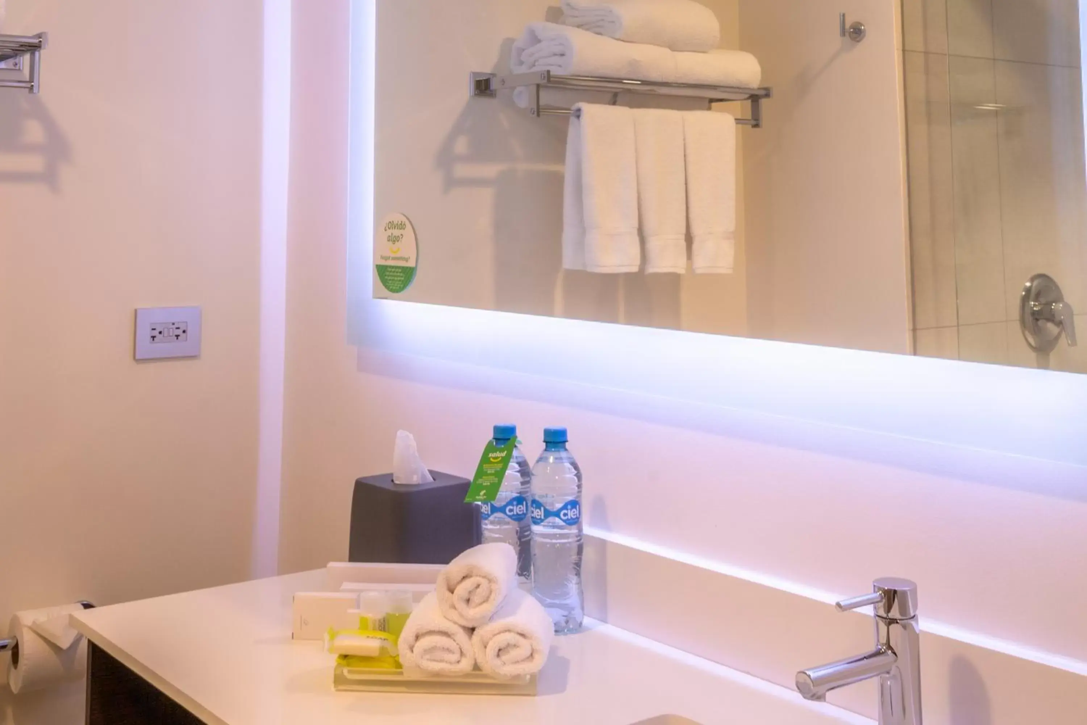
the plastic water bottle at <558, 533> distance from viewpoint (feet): 6
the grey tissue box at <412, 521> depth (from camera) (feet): 6
